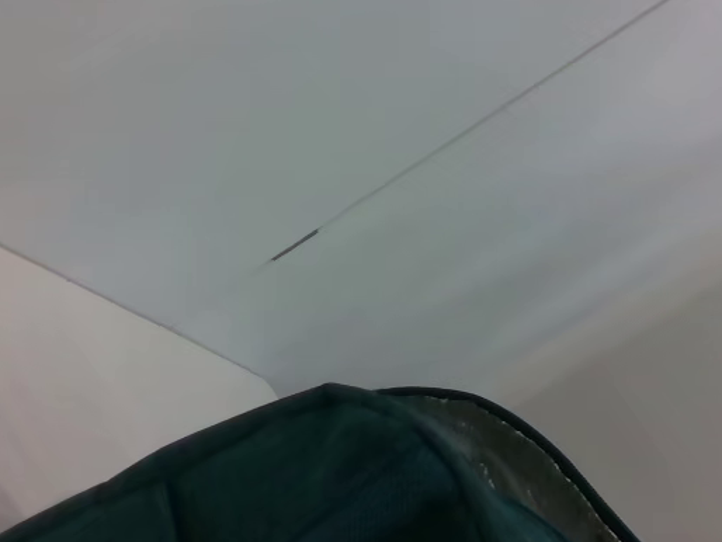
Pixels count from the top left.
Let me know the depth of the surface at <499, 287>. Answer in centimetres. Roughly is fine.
98 cm
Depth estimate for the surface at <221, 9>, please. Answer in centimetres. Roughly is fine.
42 cm
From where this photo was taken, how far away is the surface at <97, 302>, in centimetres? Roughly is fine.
58 cm
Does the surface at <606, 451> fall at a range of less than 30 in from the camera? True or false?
false
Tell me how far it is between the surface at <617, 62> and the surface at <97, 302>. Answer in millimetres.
429 mm
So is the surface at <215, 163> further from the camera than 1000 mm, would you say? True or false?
false
